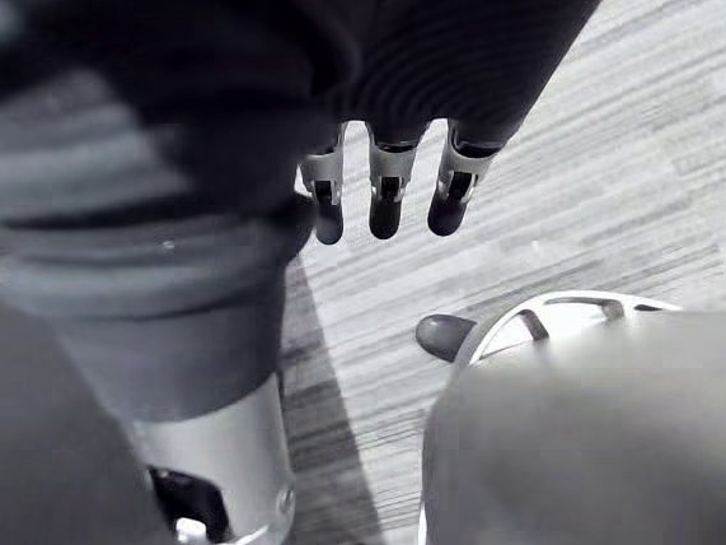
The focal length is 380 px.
<question>Which object, the point at (318, 256) or the point at (209, 508), has more distance to the camera?</question>
<answer>the point at (318, 256)</answer>
<question>The point at (668, 117) or the point at (543, 18), farther from camera?</question>
<answer>the point at (668, 117)</answer>
<question>Estimate depth: the point at (378, 442).</question>
<answer>about 57.0cm</answer>
<question>Depth estimate for the point at (404, 395), please.</question>
<answer>about 57.2cm</answer>
<question>How far back from the lens is the point at (190, 428)?</question>
<answer>about 6.3cm</answer>
<question>What is the true 3D distance from the point at (378, 442) to the point at (404, 395)?</question>
<answer>about 8.0cm</answer>
